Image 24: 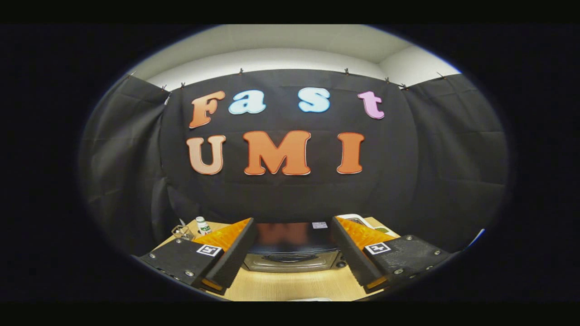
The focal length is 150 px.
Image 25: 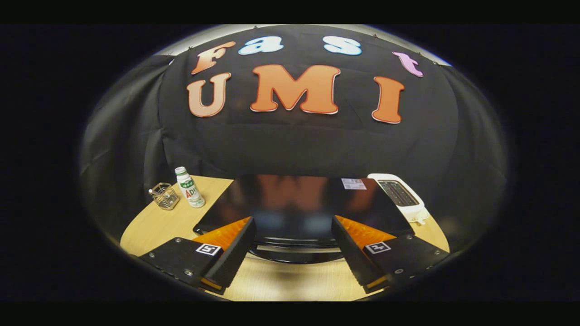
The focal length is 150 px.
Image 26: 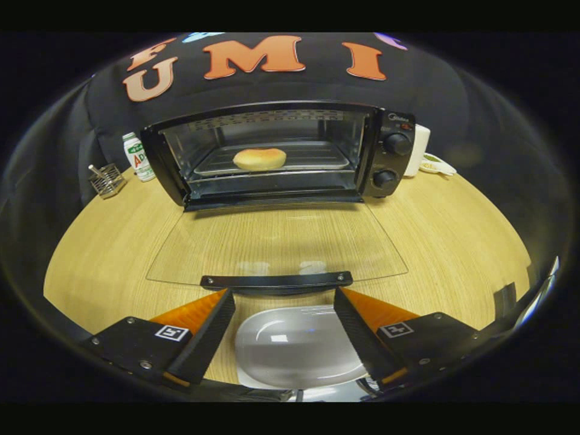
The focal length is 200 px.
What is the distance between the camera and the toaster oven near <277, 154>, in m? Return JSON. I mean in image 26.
{"value_m": 0.253}
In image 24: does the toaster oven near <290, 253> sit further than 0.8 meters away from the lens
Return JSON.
{"value": false}
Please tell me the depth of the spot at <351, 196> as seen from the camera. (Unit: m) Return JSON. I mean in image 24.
{"value_m": 0.849}
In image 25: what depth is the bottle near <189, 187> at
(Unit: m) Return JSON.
{"value_m": 0.429}
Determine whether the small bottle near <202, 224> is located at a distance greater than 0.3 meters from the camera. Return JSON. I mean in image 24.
{"value": true}
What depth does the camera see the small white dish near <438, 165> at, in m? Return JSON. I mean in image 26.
{"value_m": 0.436}
